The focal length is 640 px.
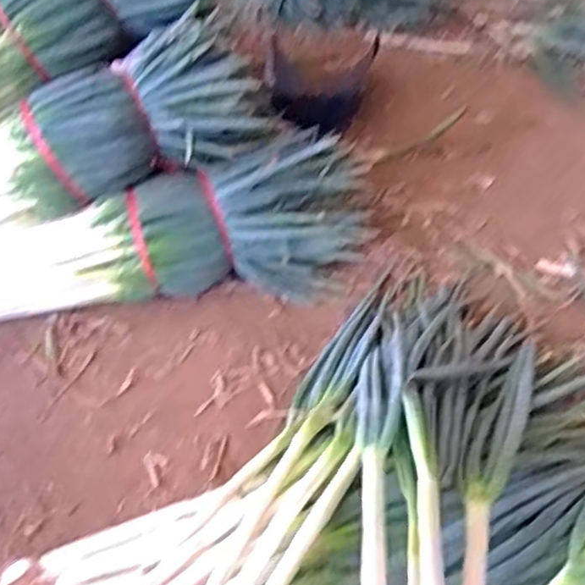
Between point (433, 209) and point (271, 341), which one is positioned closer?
point (271, 341)

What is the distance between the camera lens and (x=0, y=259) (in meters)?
1.202

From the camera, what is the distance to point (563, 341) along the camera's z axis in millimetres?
1175

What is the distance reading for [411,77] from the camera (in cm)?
204.2

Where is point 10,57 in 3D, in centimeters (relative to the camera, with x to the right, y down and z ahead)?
(-53.5, -44.7, 114.6)

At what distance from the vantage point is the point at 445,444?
0.868 metres

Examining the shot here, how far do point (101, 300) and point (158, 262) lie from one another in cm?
15.7

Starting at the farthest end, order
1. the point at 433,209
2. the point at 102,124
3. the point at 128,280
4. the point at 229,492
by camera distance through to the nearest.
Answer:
the point at 433,209 > the point at 128,280 > the point at 102,124 > the point at 229,492

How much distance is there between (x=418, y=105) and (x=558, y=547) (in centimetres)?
136.4

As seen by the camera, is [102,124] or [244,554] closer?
[244,554]

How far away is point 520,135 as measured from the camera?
5.848ft

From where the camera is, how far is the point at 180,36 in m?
1.152

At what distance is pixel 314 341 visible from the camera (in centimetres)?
120.9

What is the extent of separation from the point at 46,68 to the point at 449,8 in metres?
1.818

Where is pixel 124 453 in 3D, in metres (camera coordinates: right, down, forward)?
(-0.277, 0.263, 1.029)

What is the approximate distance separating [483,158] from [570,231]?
34.6 centimetres

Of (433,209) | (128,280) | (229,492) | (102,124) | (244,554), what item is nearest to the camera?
(244,554)

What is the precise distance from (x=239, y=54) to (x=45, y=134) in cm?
39.5

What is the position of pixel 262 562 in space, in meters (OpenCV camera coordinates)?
(-0.041, 0.340, 0.816)

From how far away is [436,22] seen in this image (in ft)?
7.951

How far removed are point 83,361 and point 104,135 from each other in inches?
16.72

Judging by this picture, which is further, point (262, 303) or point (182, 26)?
point (262, 303)

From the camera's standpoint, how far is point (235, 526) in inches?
33.91
